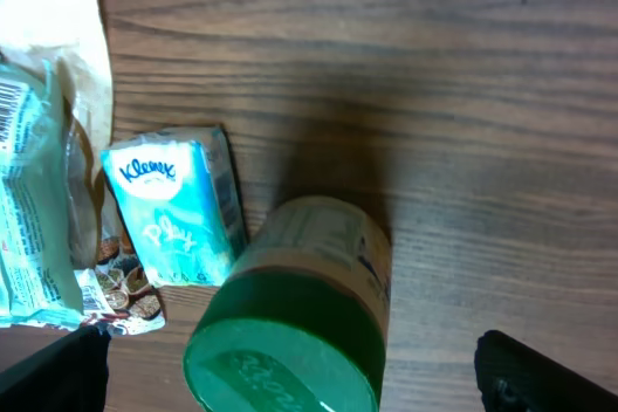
| the green ribbed lid located at (285, 355) sideways distance from gripper (cm) | left by 0.5 |
| the small teal pack located at (167, 169) left-right relation to gripper | left |
| Up or down in image to aim the fingers at the small teal pack located at (167, 169) | up |
| EE vertical move in image to aim at the green ribbed lid located at (285, 355) | down |
| forward end effector travel left to the small teal pack located at (167, 169) (cm) | 8.2 |
